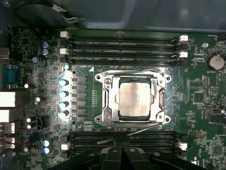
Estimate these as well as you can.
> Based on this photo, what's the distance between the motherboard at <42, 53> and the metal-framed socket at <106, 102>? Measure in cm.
10.2 centimetres.
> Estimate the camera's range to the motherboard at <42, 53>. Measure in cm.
17.5 centimetres.
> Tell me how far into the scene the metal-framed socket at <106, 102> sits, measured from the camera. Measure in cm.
18.4 centimetres.
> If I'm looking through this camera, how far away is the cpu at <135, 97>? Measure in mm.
182 millimetres.
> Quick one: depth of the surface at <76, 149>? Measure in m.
0.183 metres.
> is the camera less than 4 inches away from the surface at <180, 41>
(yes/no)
No.
